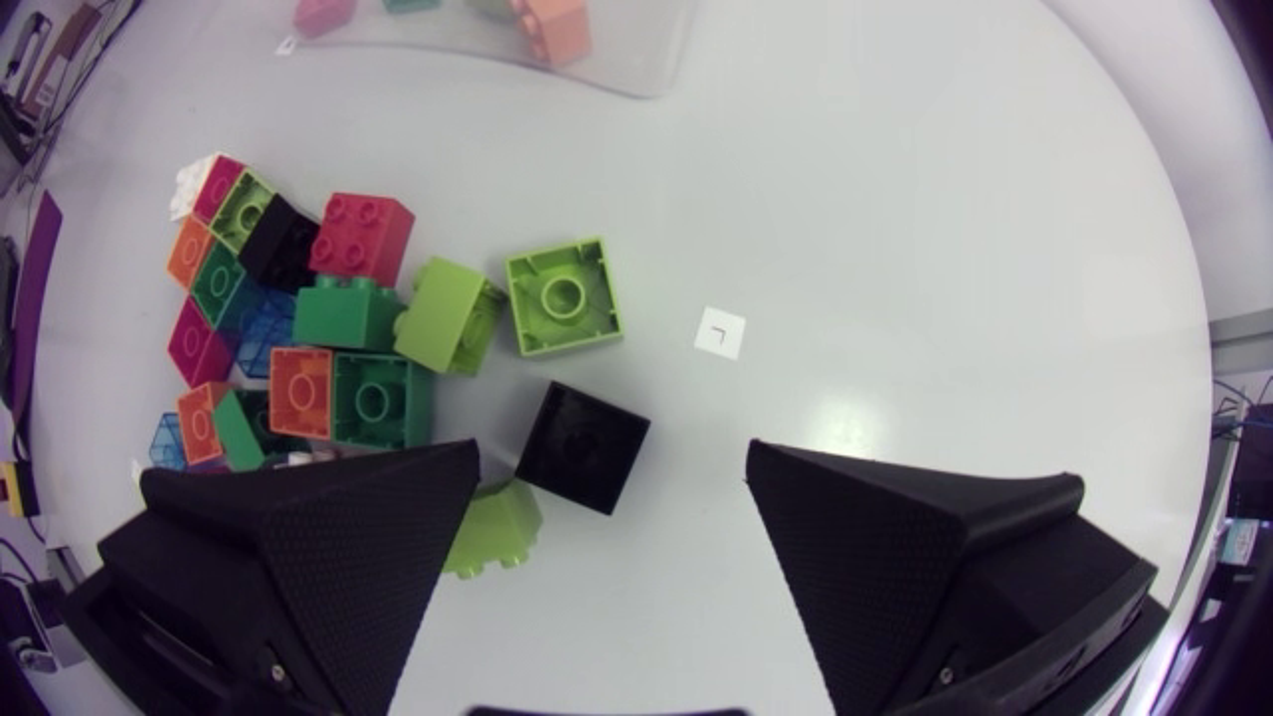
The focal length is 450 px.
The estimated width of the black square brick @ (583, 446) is 3.1 cm.
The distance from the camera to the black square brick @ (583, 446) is 13.2 cm.
